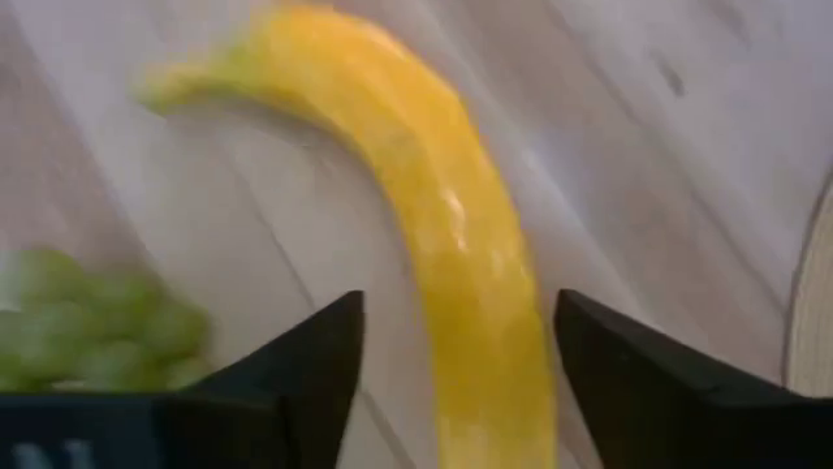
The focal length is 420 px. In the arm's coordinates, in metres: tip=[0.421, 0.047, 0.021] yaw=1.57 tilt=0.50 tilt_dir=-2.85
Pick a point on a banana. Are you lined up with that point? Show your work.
Banana: pixel (449, 262)
Spot straight below the gripper: (460, 307)
Error right in the image ≈ -0.002 m
Error up in the image ≈ 0.012 m
Image right, in the arm's axes = (cos(yaw), sin(yaw)) = (cos(1.57), sin(1.57)) = (0.001, 1.000)
Image up, in the arm's axes = (-sin(yaw), cos(yaw)) = (-1.000, 0.001)
Move = error right × image right + error up × image up = -0.002 × (0.001, 1.000) + 0.012 × (-1.000, 0.001) = (-0.012, -0.002) m
Goal = tip + move = (0.421, 0.047) + (-0.012, -0.002) = (0.409, 0.045) m
Length of the move = √((-0.012)² + (-0.002)²) = 0.012 m
Lined up (within 0.02 m)? 0.012 < 0.02, so yes
